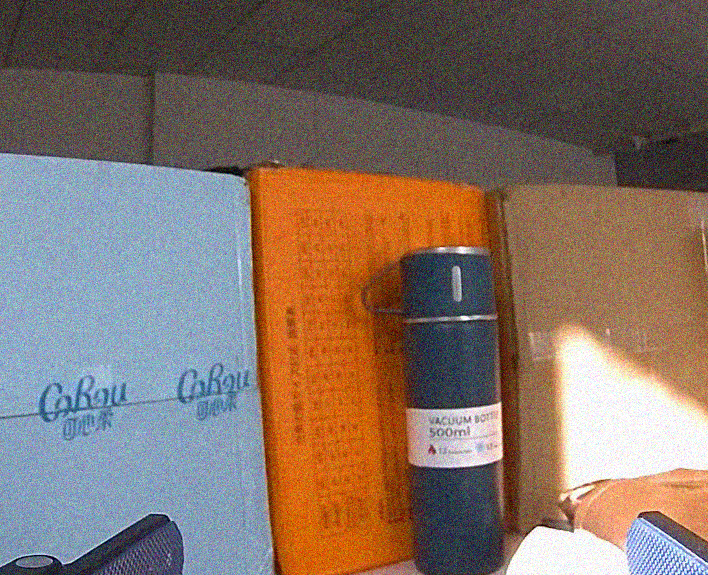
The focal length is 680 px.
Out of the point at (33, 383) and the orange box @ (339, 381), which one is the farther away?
My answer is the orange box @ (339, 381).
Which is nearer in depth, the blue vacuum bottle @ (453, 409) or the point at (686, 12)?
The blue vacuum bottle @ (453, 409) is nearer.
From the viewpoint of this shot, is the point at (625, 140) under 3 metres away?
No.
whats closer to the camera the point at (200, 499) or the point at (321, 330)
It's the point at (200, 499).
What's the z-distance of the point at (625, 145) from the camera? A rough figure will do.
That's 5.42 metres.
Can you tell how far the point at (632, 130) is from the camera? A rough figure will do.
I'd estimate 5.10 metres.
